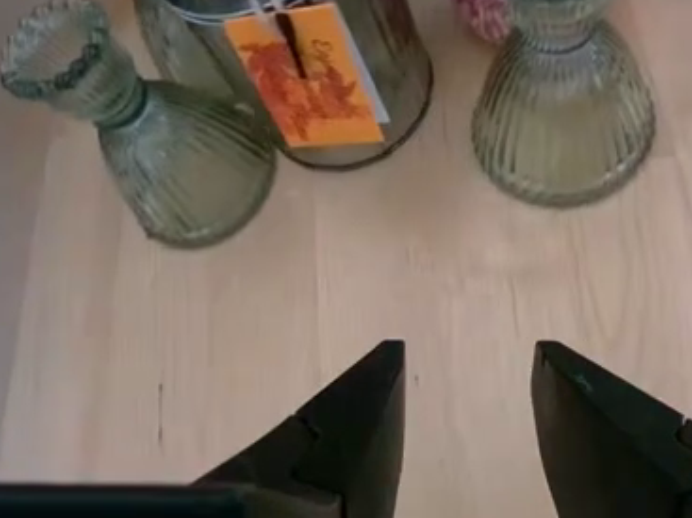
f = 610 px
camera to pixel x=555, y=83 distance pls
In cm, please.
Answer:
19.4 cm
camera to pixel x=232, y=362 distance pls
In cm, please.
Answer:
24.7 cm
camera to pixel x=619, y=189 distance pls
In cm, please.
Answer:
21.8 cm
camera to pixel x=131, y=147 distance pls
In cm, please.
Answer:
24.8 cm
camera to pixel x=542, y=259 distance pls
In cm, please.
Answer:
21.9 cm
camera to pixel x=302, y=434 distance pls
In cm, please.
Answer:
7.0 cm
